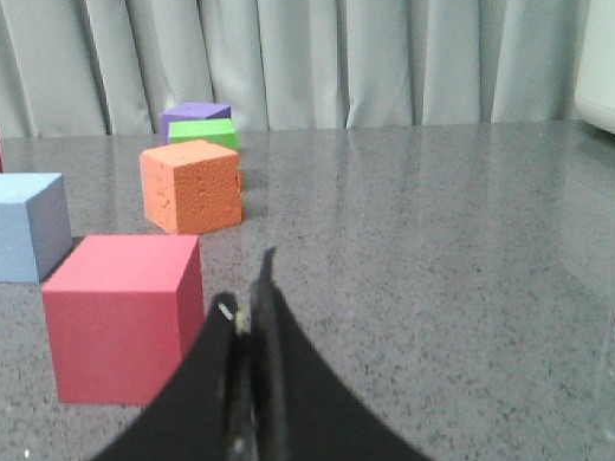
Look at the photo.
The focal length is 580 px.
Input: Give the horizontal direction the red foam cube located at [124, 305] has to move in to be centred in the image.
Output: right
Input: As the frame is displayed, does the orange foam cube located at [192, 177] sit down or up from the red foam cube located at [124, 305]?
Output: up
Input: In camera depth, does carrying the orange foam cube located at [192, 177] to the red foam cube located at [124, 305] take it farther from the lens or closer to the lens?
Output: closer
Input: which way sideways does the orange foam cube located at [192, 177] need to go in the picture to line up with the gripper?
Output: right
